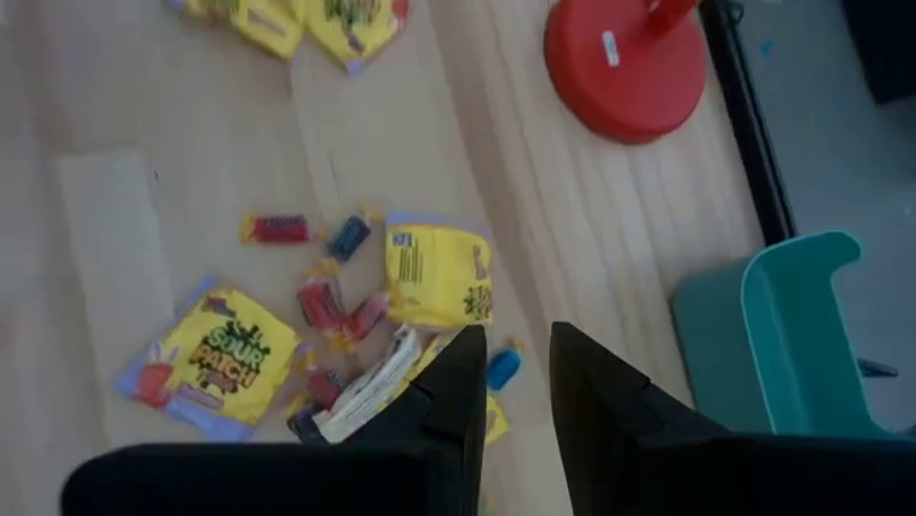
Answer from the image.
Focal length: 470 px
<question>In standard image coordinates, is the x value of the blue bin at (762, 328) greater than half the image width?</question>
<answer>yes</answer>
<question>If something struck the blue bin at (762, 328) on its left as seen in the photo, would the blue bin at (762, 328) move toward the middle or the edge of the frame?</question>
<answer>the edge</answer>
<question>To shift a digital zoom from framing the Sour Patch packet at (208, 373) to framing the yellow packet at (437, 252), which horizontal direction must the view pan in the image, right or left?</question>
<answer>right</answer>
<question>Suppose the Sour Patch packet at (208, 373) gets carried past the yellow packet at (437, 252) to its far side. Would it go right or left across the image?</question>
<answer>right</answer>
